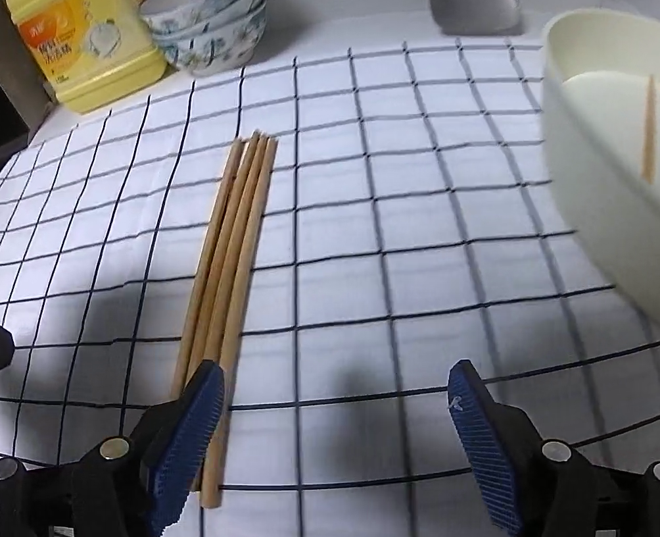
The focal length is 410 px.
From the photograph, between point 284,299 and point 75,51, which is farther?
point 75,51

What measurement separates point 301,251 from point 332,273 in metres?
0.024

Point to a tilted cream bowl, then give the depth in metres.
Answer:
[630, 233], 0.145 metres

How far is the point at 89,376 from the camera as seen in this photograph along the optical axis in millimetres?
200

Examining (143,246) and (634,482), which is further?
(143,246)

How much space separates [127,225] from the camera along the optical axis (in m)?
0.261

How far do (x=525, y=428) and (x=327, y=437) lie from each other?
10.7 centimetres

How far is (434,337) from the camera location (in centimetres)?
18.8

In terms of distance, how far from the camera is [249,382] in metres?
0.189

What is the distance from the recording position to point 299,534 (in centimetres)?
14.6

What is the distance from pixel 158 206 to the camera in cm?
26.5

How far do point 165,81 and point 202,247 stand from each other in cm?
25.6

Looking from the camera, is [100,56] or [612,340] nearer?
[612,340]

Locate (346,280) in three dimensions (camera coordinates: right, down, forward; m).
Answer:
(0.009, 0.006, 0.212)

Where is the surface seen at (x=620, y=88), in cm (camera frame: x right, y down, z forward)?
(23.7, -14.8, 24.3)

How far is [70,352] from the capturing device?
21.0cm

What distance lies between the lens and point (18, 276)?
0.839 feet

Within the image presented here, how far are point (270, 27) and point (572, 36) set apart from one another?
31.9 centimetres
